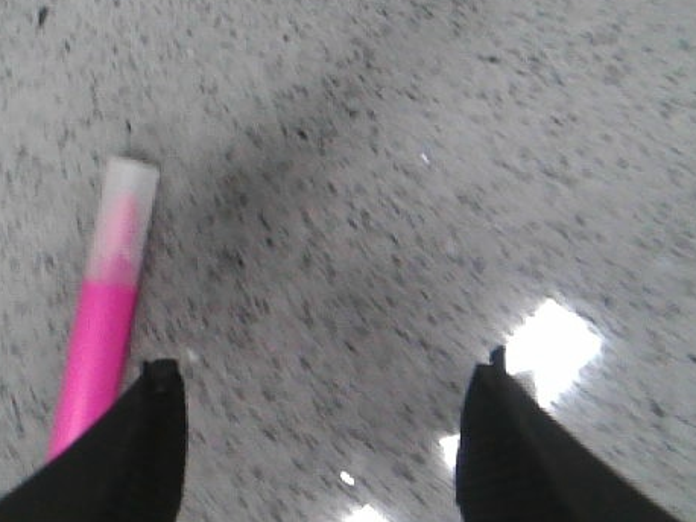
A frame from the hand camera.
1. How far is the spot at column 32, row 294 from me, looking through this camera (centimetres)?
22.8
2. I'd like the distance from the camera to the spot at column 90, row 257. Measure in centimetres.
21.8
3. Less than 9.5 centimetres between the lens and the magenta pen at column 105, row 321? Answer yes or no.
no
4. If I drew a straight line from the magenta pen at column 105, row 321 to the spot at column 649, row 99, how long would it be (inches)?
6.7
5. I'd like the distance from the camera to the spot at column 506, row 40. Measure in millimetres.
222
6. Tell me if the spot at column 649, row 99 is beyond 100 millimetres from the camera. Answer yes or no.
yes
